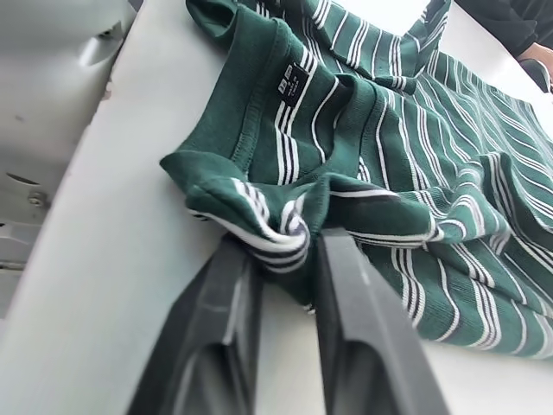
depth from camera for the point at (505,233)
1: 25.4 cm
2: 15.6 cm
2
Which is nearest the camera out of the point at (319,156) and the point at (102,329)?
1: the point at (319,156)
2: the point at (102,329)
2
Is the point at (67,347) nearer to the point the photo was taken from than the point at (435,70)?
1: Yes
2: No
1
Going by depth from the camera, is the point at (136,360) the nearer one relative to the point at (47,119)?
1: Yes
2: No
1
